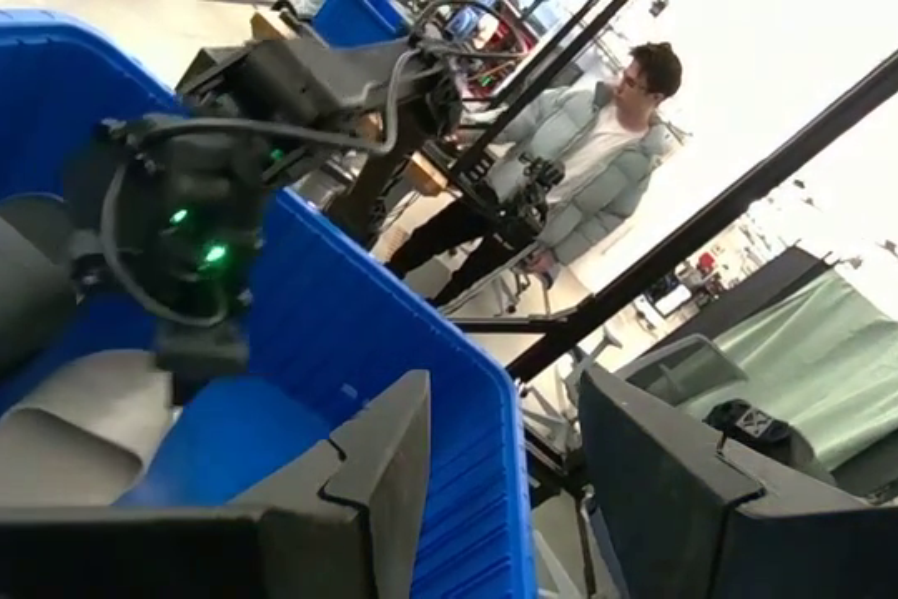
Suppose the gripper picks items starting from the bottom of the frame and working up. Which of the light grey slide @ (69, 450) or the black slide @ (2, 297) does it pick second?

the black slide

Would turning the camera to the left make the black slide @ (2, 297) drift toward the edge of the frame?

no

